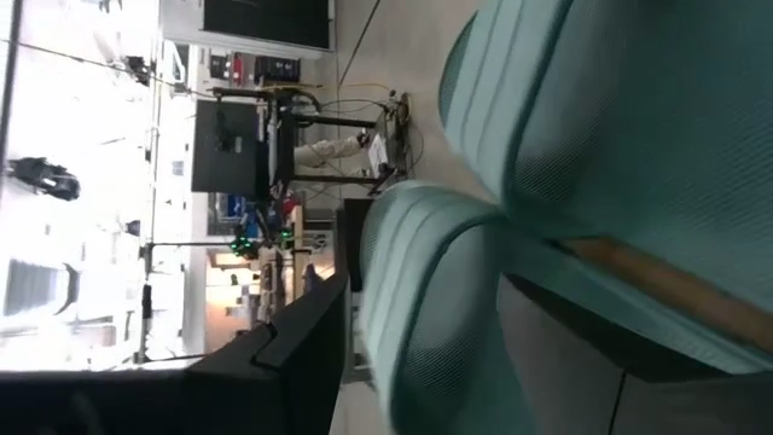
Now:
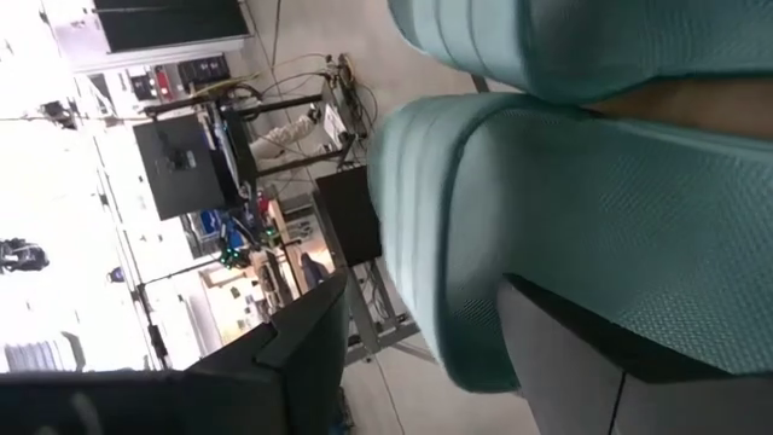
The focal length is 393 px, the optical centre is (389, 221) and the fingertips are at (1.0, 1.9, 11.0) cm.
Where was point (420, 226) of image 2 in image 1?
[397, 299]
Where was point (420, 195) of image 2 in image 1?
[404, 274]
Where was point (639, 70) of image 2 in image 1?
[589, 227]
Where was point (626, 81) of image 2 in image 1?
[578, 231]
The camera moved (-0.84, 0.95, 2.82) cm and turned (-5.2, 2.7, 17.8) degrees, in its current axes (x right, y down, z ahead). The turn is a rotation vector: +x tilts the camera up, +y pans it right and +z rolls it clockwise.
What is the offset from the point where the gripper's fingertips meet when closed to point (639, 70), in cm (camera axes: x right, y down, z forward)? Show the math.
In image 1: (589, 227)
Lens distortion: small
With the camera's turn undone = (589, 227) rotated by (5.2, -2.7, -17.8) degrees = (555, 134)
Parallax in x = 555 − 639 = -84 px
Pixels from centre = 555 − 389 = 166 px
Depth = (focal length × move right − pixels from centre × move ahead) / parallax = (393 × (-0.84) − 166 × 2.82) / (-84) = (-330.12 − 468.12) / (-84) = -798.24 / (-84) = 9.5 cm
Right of the camera = (x − centre x) × depth / focal length = (639 − 389) × 9.5 / 393 = 6.0 cm
Down from the camera = (y − centre y) × depth / focal length = (70 − 221) × 9.5 / 393 = -3.7 cm
Offset = (right, down, depth) − fingertips = (6.0, -3.7, 9.5) − (1.0, 1.9, 11.0) = (5.0, -5.6, -1.5) cm
Would the fingertips close on that exact spot? no
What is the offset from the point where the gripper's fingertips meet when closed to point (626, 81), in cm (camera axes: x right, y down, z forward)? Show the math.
In image 1: (578, 231)
Lens distortion: small
With the camera's turn undone = (578, 231) rotated by (5.2, -2.7, -17.8) degrees = (546, 141)
Parallax in x = 546 − 626 = -80 px
Pixels from centre = 546 − 389 = 157 px
Depth = (focal length × move right − pixels from centre × move ahead) / parallax = (393 × (-0.84) − 157 × 2.82) / (-80) = (-330.12 − 442.74) / (-80) = -772.86 / (-80) = 9.7 cm
Right of the camera = (x − centre x) × depth / focal length = (626 − 389) × 9.7 / 393 = 5.8 cm
Down from the camera = (y − centre y) × depth / focal length = (81 − 221) × 9.7 / 393 = -3.5 cm
Offset = (right, down, depth) − fingertips = (5.8, -3.5, 9.7) − (1.0, 1.9, 11.0) = (4.8, -5.4, -1.3) cm
Would the fingertips close on that exact spot? no
